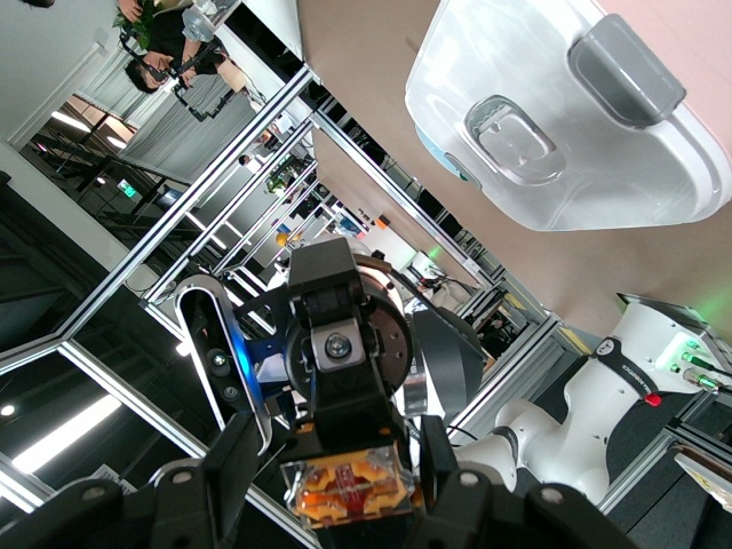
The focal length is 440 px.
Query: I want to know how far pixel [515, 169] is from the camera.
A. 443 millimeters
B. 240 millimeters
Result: A.
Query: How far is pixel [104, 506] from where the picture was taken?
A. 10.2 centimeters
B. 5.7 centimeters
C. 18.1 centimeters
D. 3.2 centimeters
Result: A.
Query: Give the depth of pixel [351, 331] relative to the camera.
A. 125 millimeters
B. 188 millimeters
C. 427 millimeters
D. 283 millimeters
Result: B.
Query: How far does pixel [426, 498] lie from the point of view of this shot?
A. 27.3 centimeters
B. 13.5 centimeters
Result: B.
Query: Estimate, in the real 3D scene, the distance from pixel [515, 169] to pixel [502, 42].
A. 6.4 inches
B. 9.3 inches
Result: A.
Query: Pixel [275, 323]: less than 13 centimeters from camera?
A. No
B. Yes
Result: A.
